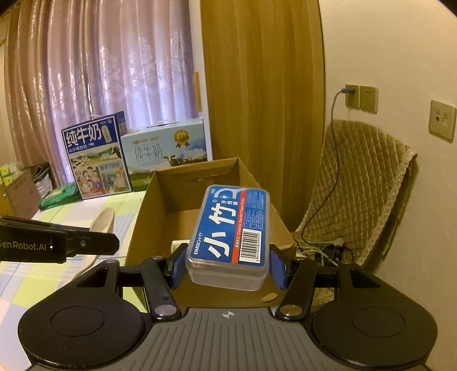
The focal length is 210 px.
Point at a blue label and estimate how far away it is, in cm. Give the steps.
Location: (230, 232)
Edges: (200, 221), (265, 228)
Size in pixels = sqrt((265 - 200)**2 + (228 - 221)**2) = 65 px
Real size ~ 4.2 cm
Depth = focal length * real size / size in pixels = 210 * 4.2 / 65 = 13.6 cm
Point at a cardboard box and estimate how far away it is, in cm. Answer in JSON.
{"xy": [151, 148], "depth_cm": 63.8}
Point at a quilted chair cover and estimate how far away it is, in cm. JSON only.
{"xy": [375, 161], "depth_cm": 52.5}
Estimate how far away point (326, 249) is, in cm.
75.5
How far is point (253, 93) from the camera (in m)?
0.737
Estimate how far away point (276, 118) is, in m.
0.801
